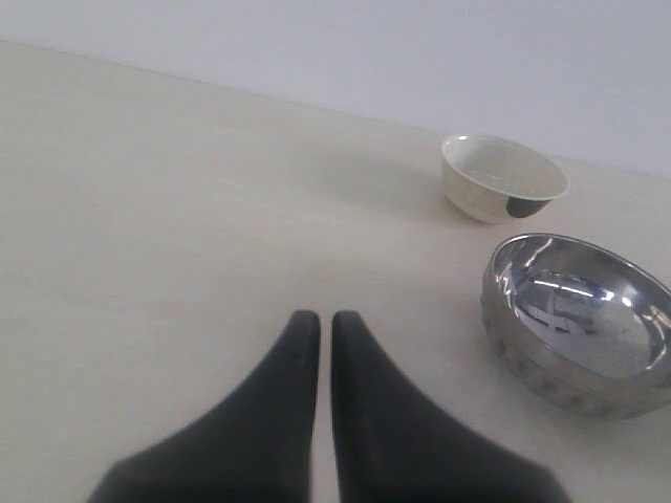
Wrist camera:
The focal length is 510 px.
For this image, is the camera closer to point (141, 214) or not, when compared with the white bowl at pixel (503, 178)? yep
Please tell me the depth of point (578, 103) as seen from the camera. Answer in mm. It's about 632mm away.
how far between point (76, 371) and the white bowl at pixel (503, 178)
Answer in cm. About 42.8cm, straight-line.
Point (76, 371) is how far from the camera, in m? Close to 0.298m.
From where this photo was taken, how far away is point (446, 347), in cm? It's 35.8cm away.
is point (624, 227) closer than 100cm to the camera yep
